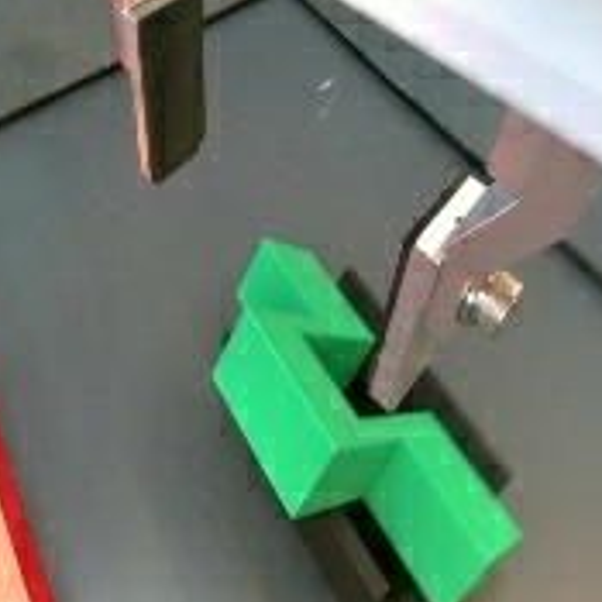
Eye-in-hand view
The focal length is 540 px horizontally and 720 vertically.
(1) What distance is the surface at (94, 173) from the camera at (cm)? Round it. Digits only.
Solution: 40
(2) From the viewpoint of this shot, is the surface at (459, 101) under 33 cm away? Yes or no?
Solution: no
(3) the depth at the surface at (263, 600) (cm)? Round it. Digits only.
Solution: 26
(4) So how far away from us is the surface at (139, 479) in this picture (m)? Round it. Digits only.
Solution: 0.28
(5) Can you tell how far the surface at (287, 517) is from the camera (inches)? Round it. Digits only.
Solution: 11
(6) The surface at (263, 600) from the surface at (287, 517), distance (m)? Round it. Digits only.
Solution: 0.04
